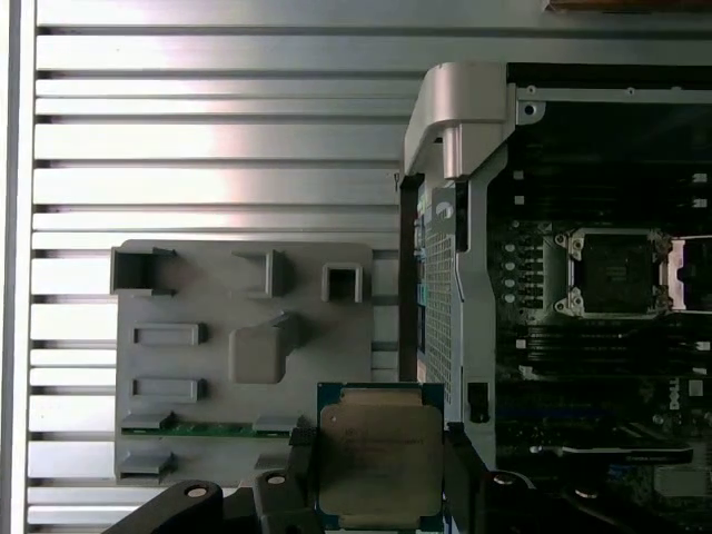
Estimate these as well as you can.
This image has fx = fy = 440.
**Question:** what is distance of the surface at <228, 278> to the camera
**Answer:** approximately 37.9 cm

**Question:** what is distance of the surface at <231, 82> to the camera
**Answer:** approximately 39.1 cm

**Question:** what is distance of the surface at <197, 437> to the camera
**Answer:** approximately 37.5 cm

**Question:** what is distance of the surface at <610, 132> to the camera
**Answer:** approximately 27.9 cm

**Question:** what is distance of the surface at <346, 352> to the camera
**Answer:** approximately 37.8 cm

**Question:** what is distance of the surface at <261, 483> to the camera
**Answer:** approximately 10.8 cm

